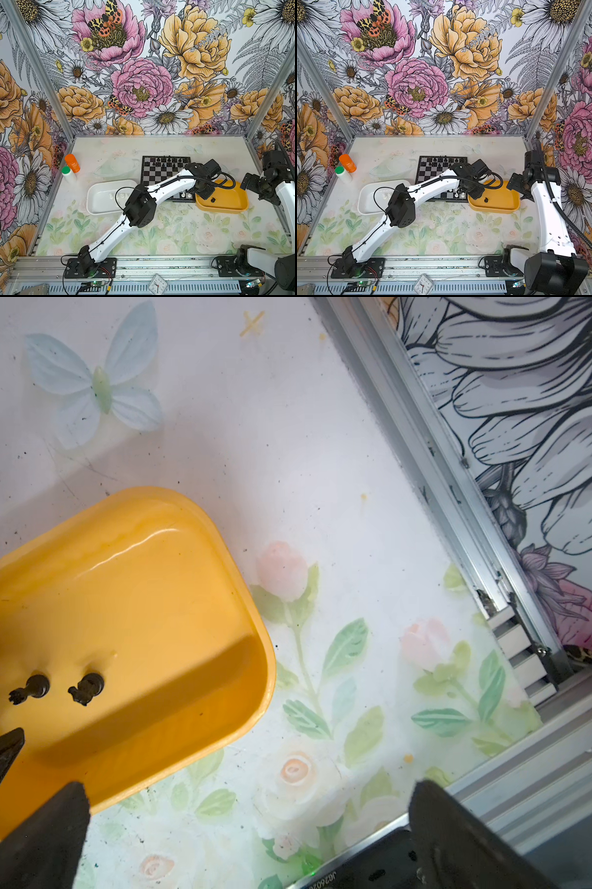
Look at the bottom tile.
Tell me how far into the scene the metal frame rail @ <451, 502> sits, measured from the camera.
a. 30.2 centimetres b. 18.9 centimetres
a. 30.2 centimetres
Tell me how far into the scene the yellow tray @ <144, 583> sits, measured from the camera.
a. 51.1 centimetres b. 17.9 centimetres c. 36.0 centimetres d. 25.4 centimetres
d. 25.4 centimetres
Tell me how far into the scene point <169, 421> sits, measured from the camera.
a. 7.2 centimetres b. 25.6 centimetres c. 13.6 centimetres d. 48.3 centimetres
b. 25.6 centimetres
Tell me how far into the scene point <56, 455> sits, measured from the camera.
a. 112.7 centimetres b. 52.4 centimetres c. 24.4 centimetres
c. 24.4 centimetres
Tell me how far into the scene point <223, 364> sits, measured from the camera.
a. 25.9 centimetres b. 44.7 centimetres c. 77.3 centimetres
a. 25.9 centimetres
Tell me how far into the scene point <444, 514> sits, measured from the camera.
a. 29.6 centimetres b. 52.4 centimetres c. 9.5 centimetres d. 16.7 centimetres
a. 29.6 centimetres
